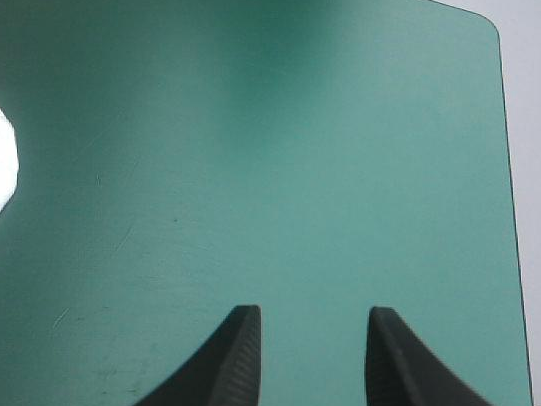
State whether the white cloth at column 6, row 180 appears left or right of the gripper. Answer: left
What is the projected distance from the fingertips to the white cloth at column 6, row 180 along the approach direction? [centimeters] No need to be exact. Just the number. Answer: 28
